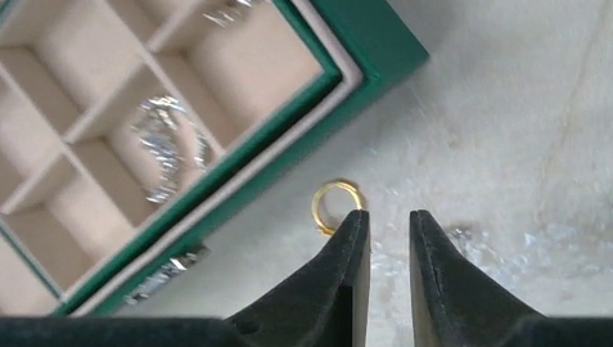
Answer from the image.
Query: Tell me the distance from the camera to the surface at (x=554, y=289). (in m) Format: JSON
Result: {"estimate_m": 0.20}
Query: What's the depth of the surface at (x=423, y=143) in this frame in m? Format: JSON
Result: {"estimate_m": 0.21}
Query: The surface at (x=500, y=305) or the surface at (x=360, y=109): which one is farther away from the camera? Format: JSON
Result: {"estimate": "surface at (x=360, y=109)"}
